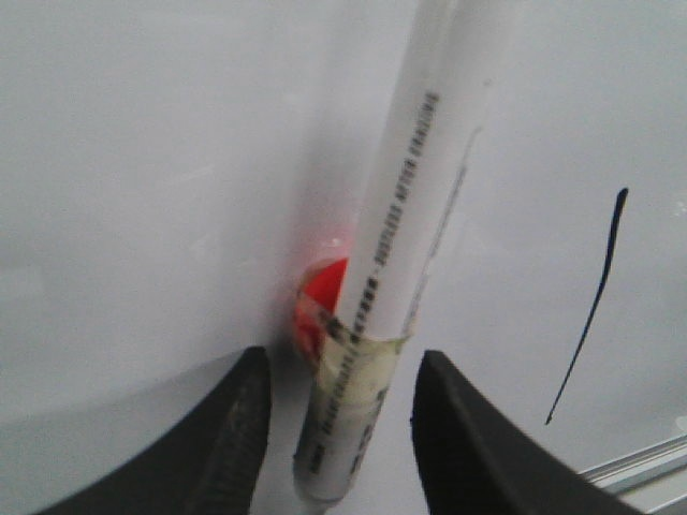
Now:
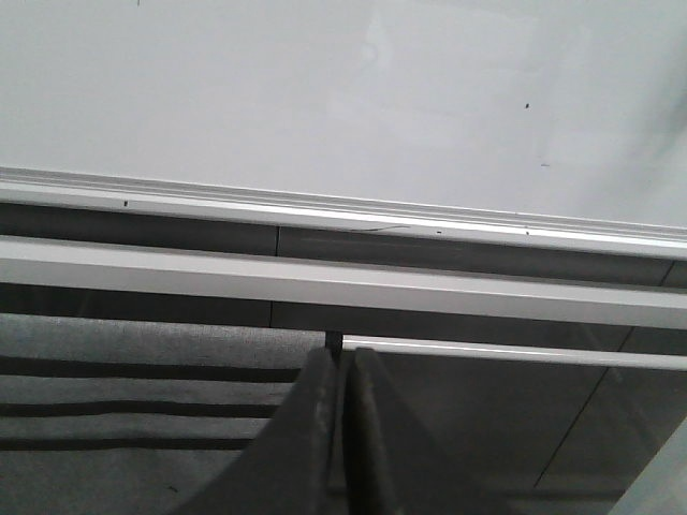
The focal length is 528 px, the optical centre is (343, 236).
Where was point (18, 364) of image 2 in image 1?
out of view
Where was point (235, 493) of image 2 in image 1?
on the gripper
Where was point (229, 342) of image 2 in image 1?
out of view
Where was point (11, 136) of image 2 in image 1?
out of view
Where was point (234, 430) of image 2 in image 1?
out of view
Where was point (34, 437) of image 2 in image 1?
out of view
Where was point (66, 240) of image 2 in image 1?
out of view
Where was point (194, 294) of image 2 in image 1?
out of view
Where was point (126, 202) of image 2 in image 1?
out of view
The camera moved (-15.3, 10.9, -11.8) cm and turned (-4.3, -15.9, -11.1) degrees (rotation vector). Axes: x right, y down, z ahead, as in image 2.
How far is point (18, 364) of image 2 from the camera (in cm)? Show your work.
Same point in image 1: out of view, so can't triangulate
Estimated depth ≈ 37.0 cm
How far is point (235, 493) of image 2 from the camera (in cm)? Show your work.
Same point in image 1: it moves with the camera, so can't triangulate
Estimated depth ≈ 6.4 cm
